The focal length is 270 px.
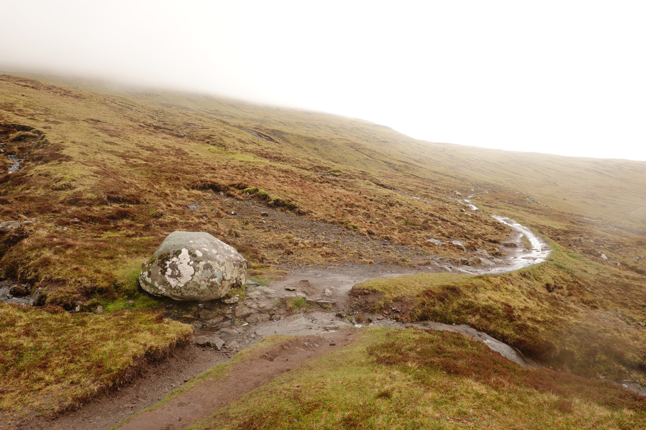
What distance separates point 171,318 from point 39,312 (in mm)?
5702

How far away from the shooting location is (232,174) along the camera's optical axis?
54312 millimetres

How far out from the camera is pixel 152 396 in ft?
34.9

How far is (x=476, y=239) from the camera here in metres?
45.3

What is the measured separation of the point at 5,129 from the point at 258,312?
204 ft

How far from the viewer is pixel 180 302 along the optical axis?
17.0 meters

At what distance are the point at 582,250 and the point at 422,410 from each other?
56.7m

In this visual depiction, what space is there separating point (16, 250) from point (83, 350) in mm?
12245

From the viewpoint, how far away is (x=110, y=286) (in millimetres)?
16328

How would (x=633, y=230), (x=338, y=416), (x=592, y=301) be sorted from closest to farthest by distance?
(x=338, y=416) → (x=592, y=301) → (x=633, y=230)

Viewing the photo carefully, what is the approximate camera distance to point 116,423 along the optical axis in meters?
9.14

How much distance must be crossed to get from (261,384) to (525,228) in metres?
68.2

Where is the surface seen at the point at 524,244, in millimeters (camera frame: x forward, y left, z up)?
(46875, -35521, -5264)

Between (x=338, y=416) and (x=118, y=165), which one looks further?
(x=118, y=165)

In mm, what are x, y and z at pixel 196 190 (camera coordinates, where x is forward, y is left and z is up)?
(42812, 20401, 3942)

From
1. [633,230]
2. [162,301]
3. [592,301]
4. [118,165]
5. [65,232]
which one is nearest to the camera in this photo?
[162,301]

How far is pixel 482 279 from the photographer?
79.6 feet

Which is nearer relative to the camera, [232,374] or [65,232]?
[232,374]

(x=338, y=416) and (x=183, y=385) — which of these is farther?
(x=183, y=385)

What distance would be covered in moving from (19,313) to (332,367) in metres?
14.6

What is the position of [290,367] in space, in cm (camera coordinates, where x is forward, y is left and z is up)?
(1280, 157, -737)

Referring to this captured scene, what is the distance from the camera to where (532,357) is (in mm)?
17172

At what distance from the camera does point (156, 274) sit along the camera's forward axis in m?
16.6
